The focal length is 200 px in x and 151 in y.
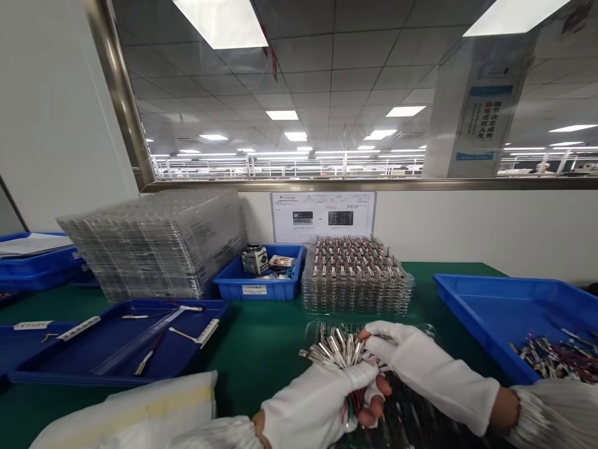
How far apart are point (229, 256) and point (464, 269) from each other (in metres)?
0.67

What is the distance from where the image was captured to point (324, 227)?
24.05 inches

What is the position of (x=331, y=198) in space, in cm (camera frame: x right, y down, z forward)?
(9.6, -10.3, 57.6)

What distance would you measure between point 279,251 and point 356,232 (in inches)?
10.27

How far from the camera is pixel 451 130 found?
2.09 m

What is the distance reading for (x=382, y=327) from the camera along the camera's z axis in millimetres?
236

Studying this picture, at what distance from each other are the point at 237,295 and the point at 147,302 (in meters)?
0.17

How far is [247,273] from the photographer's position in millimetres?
570

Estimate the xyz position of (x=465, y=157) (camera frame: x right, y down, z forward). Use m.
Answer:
(2.041, -1.088, 2.253)

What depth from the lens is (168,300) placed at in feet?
1.34

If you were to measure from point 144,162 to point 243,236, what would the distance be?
1.386 ft

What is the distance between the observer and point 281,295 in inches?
17.09

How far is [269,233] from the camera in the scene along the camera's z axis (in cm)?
64.4

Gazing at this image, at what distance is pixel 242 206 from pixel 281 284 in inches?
12.70

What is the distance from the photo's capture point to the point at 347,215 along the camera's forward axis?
59.0cm

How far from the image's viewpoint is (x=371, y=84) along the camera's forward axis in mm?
2565

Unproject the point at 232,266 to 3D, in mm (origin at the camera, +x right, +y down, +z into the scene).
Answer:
(-175, 147, 538)
